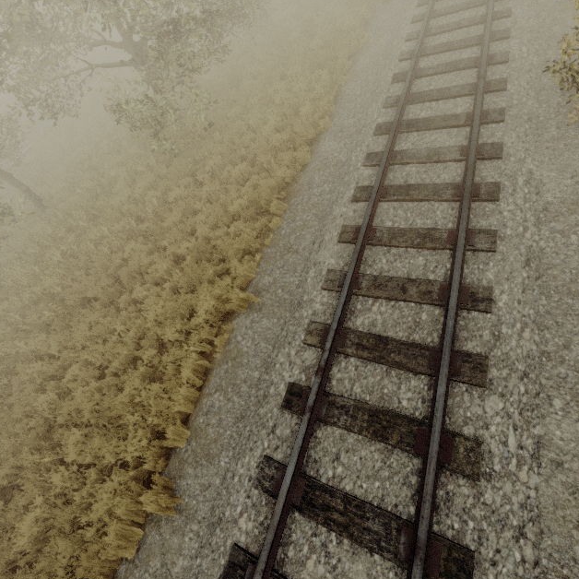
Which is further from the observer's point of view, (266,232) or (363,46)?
(363,46)

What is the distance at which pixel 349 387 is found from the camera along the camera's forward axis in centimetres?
420

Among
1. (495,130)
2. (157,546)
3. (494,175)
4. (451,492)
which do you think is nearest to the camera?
(451,492)

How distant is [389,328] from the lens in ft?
14.6

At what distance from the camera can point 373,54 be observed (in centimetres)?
906

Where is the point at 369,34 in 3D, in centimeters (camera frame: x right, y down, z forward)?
(272, -872, 1011)

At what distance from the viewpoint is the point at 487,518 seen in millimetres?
3088

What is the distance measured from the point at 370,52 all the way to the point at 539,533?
38.4ft

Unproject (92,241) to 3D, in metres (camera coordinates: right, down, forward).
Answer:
(-6.52, -1.60, 9.71)

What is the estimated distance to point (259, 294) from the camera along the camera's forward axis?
5.83m

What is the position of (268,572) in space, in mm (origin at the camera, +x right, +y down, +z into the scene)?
(-242, 3261, 3402)

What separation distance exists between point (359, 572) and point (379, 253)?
4280 mm

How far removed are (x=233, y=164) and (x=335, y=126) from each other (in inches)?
126

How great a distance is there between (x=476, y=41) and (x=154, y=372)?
10921 millimetres

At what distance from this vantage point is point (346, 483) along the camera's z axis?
144 inches

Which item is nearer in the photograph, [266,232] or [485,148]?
[485,148]

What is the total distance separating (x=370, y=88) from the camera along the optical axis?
26.9 feet

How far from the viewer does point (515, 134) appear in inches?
217

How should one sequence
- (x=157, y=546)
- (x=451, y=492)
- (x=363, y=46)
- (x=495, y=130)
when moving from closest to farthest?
(x=451, y=492)
(x=157, y=546)
(x=495, y=130)
(x=363, y=46)

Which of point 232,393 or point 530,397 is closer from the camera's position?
point 530,397

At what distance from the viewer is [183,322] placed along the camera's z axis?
6.53m

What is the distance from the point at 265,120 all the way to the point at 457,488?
10.8m

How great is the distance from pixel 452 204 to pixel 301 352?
3674mm
